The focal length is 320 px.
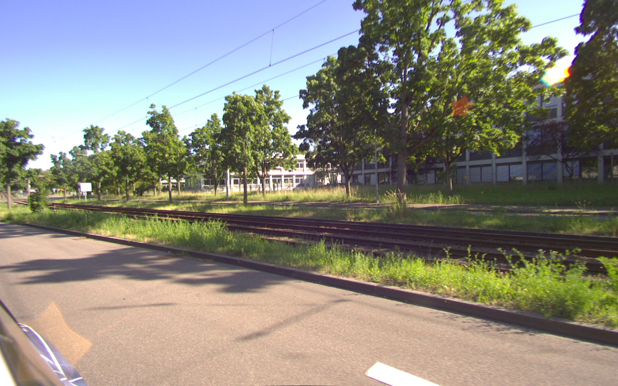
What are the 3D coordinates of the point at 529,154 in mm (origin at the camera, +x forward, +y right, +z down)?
(34444, 24205, -3893)

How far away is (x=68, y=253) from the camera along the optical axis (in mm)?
8396

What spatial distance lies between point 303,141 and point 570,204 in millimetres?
21784

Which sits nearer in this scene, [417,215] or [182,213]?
[417,215]

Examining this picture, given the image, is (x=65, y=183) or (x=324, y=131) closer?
(x=324, y=131)

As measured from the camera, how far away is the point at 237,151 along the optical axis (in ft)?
73.1

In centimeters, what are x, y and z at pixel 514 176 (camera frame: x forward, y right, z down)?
(4026, 2635, -191)

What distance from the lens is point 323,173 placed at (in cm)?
5515

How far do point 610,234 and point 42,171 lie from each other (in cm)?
3670

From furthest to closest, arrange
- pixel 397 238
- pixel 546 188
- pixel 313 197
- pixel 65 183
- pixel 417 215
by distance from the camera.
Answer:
pixel 65 183, pixel 313 197, pixel 546 188, pixel 417 215, pixel 397 238

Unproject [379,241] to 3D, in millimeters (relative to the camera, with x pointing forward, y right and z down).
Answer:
(9927, 2318, 1484)

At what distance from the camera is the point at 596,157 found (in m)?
33.6

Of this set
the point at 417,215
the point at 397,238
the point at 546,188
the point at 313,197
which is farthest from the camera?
the point at 313,197

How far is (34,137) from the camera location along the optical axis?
93.8 ft

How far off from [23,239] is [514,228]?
17055 mm

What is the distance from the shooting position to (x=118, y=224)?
41.9 ft

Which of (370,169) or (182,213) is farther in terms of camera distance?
(370,169)

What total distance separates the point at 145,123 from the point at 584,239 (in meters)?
32.3

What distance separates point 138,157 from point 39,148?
35.3 ft

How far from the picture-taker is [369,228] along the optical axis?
1290 centimetres

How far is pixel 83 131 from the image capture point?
4692 centimetres

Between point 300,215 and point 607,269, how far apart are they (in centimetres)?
1308

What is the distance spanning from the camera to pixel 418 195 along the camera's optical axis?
34.3m
